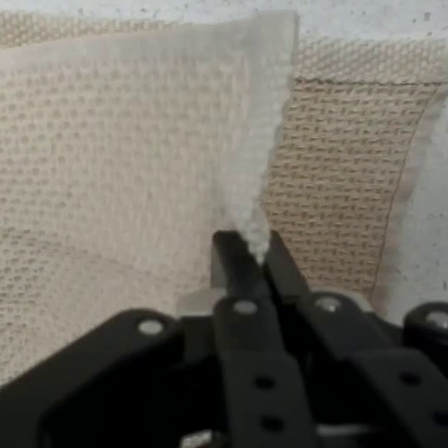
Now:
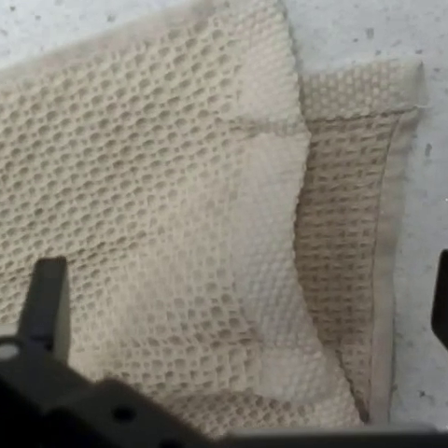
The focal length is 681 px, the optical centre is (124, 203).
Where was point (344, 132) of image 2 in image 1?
[392, 95]
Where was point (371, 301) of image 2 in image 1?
[382, 240]
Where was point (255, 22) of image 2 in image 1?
out of view
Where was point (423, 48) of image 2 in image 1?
out of view
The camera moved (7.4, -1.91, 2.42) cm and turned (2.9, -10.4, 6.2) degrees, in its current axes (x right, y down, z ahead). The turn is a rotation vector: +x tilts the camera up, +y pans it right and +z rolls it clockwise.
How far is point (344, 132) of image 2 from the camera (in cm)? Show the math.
Same point in image 1: (392, 95)
Lens distortion: small
With the camera's turn undone = (392, 95) rotated by (-2.9, 10.4, -6.2) degrees = (531, 84)
Parallax in x = 531 − 344 = 187 px
Pixels from centre = 531 − 124 = 407 px
Depth = (focal length × move right − pixels from centre × move ahead) ÷ parallax = (681 × 7.4 − 407 × 2.42) ÷ 187 = (5039.4 − 984.94) ÷ 187 = 4054.46 ÷ 187 = 21.7 cm
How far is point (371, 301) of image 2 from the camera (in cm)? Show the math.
Same point in image 1: (382, 240)
Lens distortion: small
With the camera's turn undone = (382, 240) rotated by (-2.9, 10.4, -6.2) degrees = (541, 242)
Parallax in x = 541 − 371 = 170 px
Pixels from centre = 541 − 124 = 417 px
Depth = (focal length × move right − pixels from centre × move ahead) ÷ parallax = (681 × 7.4 − 417 × 2.42) ÷ 170 = (5039.4 − 1009.14) ÷ 170 = 4030.26 ÷ 170 = 23.7 cm
